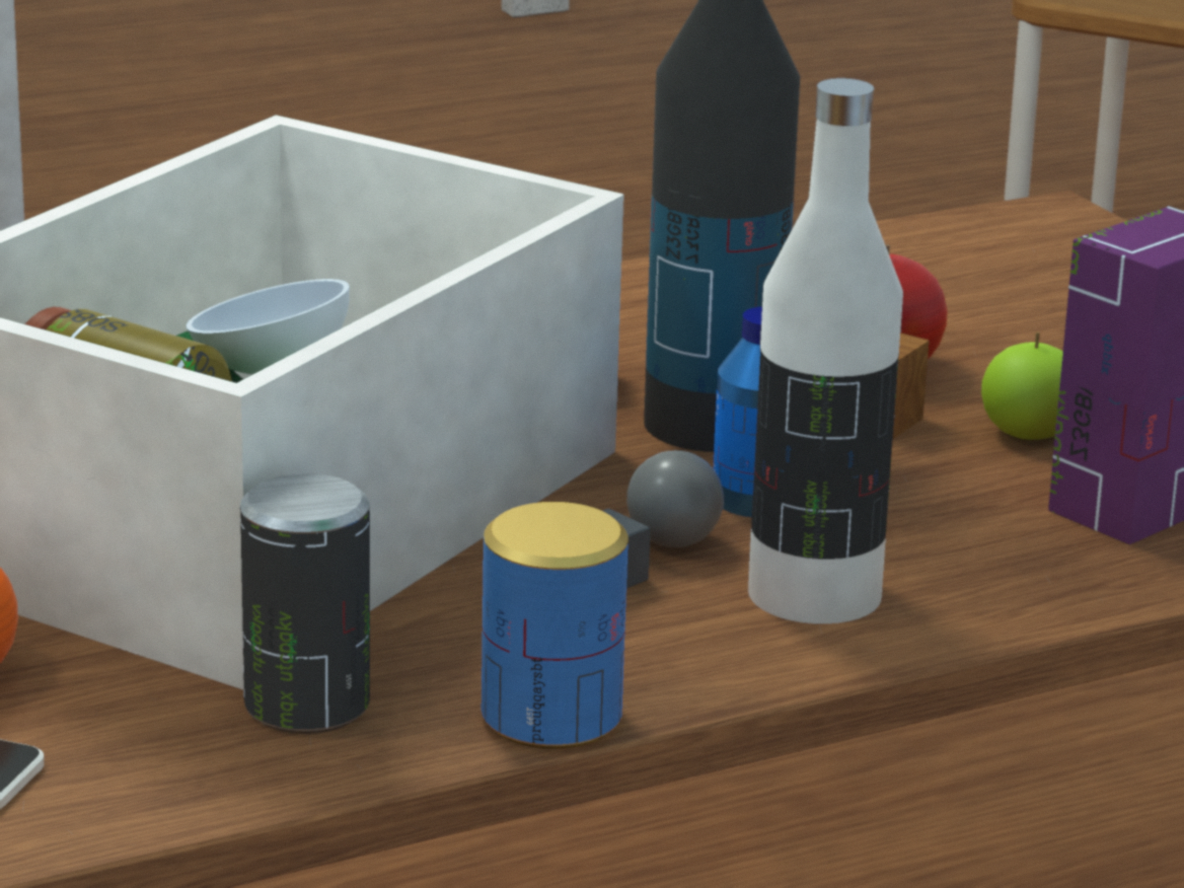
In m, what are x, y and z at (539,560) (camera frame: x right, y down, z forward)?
(-0.027, 0.059, 1.603)

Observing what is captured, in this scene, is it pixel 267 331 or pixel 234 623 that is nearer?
pixel 234 623

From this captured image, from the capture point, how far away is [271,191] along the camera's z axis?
2.042 metres

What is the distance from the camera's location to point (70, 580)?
1739mm

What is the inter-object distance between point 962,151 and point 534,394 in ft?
9.084

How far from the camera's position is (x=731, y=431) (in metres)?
1.896

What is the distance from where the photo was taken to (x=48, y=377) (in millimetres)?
1695

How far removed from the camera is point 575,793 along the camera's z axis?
165.0cm

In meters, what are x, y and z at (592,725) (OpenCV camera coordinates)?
(0.000, 0.145, 1.644)

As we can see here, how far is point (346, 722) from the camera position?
5.439 ft

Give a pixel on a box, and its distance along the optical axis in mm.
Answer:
[1123,381], 1860 mm

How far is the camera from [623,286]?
2258mm

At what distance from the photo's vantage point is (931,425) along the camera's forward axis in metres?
2.045

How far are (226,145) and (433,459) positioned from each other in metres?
0.302

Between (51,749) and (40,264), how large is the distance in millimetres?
347

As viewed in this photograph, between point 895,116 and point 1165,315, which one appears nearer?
point 1165,315

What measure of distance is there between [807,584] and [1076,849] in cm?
111.3

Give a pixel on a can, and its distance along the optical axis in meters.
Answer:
(306, 602), 1.619 meters
